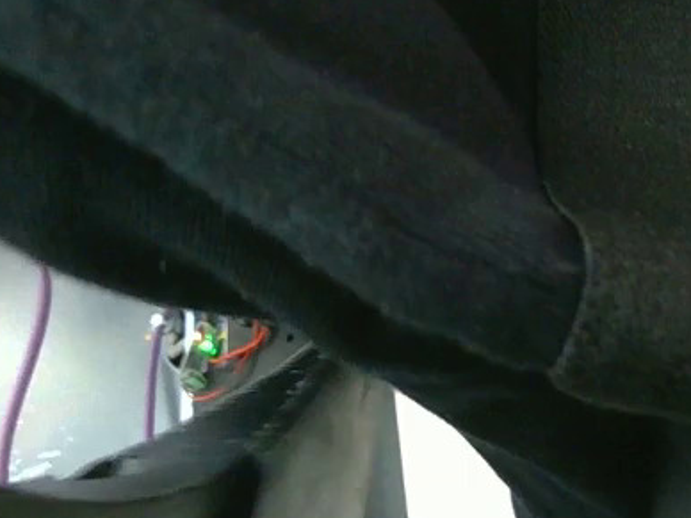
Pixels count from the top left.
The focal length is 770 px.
Query: Is pixel (187, 324) nearer the camera than pixel (16, 344), or is it the reverse? Tell me briefly.
Result: Pixel (187, 324) is closest.
Query: What's the depth to pixel (66, 314)? Tell me briefly.
Result: Depth: 0.689 m.
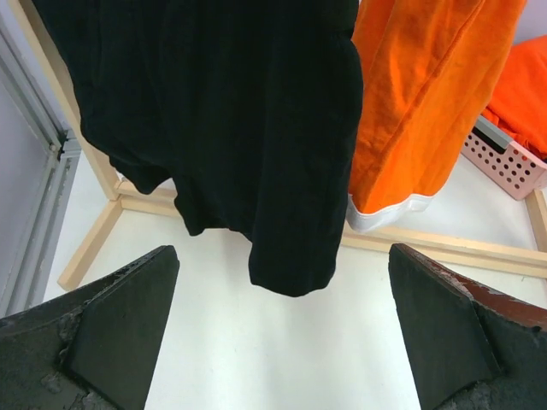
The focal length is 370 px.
Query: Is pixel (297, 394) nearer the camera than pixel (100, 300), or is it the reverse? Tell me briefly.
Result: Pixel (100, 300) is closest.
Query: What's the depth to pixel (514, 142)? Tell me briefly.
Result: Depth: 0.511 m.
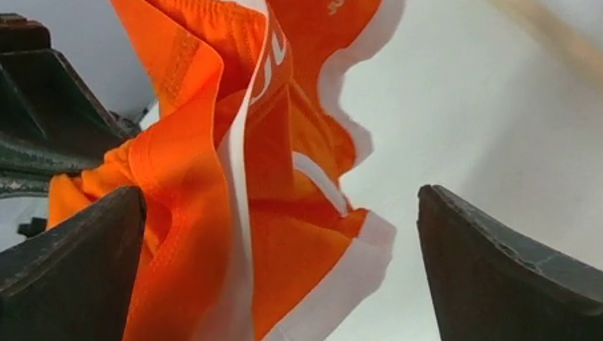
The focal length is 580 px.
Query: Is pixel (451, 120) nearer the camera than pixel (16, 337), or is it the reverse? Tell me briefly.
Result: Pixel (16, 337) is closest.
Query: What's the depth to pixel (142, 333)? Tell me briefly.
Result: Depth: 0.148 m.
